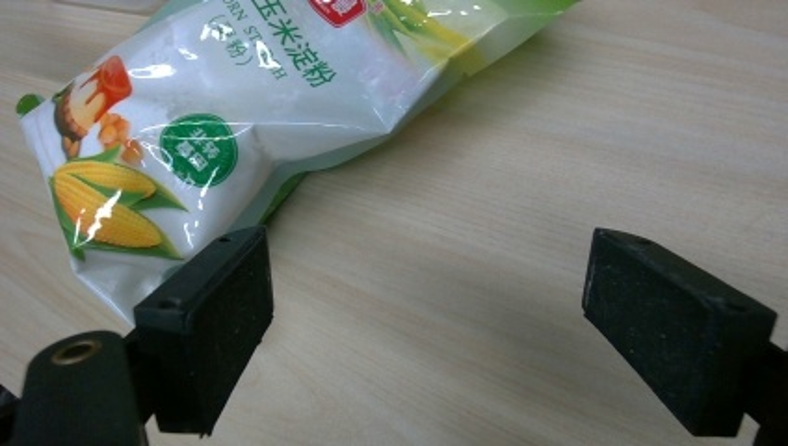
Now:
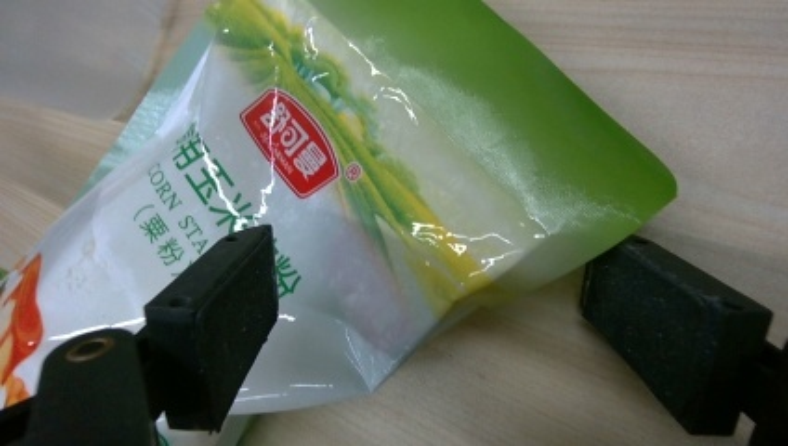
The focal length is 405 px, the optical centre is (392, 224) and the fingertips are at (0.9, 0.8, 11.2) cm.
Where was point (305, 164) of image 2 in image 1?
[340, 6]
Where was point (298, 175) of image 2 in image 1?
[334, 14]
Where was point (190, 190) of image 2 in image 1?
[254, 9]
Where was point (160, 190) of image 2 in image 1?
[231, 7]
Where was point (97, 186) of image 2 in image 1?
[178, 1]
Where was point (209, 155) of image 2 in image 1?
out of view
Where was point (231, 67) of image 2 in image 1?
out of view
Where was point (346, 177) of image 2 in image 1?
[372, 11]
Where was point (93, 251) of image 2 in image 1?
[173, 42]
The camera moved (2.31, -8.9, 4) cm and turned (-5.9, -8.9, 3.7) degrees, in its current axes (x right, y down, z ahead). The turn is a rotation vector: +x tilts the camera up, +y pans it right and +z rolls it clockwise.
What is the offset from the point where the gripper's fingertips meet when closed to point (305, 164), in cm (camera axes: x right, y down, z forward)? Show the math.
In image 1: (340, 6)
Lens distortion: small
With the camera's turn undone = (340, 6) rotated by (5.9, 8.9, -3.7) degrees = (386, -46)
Disparity in y = -46 - 164 = -210 px
Pixels from centre = -46 - 224 = -270 px
Depth = (focal length * move down - pixels from centre * move ahead) / disparity = (405 * (-8.9) - (-270) * 4) / (-210) = (-3604.5 - (-1080)) / (-210) = -2524.5 / (-210) = 12.0 cm
Right of the camera = (x - centre x) * depth / focal length = (305 - 392) * 12.0 / 405 = -2.6 cm
Down from the camera = (y - centre y) * depth / focal length = (164 - 224) * 12.0 / 405 = -1.8 cm
From the fingertips = (right, down, depth) - fingertips = (-2.6, -1.8, 12.0) - (0.9, 0.8, 11.2) = (-3.5, -2.6, 0.8) cm
Would closing now pinch that exact spot? no
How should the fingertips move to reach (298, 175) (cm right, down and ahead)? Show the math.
In image 1: (334, 14)
Lens distortion: small
With the camera's turn undone = (334, 14) rotated by (5.9, 8.9, -3.7) degrees = (380, -36)
Disparity in y = -36 - 175 = -211 px
Pixels from centre = -36 - 224 = -260 px
Depth = (focal length * move down - pixels from centre * move ahead) / disparity = (405 * (-8.9) - (-260) * 4) / (-211) = (-3604.5 - (-1040)) / (-211) = -2564.5 / (-211) = 12.2 cm
Right of the camera = (x - centre x) * depth / focal length = (298 - 392) * 12.2 / 405 = -2.8 cm
Down from the camera = (y - centre y) * depth / focal length = (175 - 224) * 12.2 / 405 = -1.5 cm
From the fingertips = (right, down, depth) - fingertips = (-2.8, -1.5, 12.2) - (0.9, 0.8, 11.2) = (-3.7, -2.3, 1.0) cm
Would closing now pinch that exact spot? no
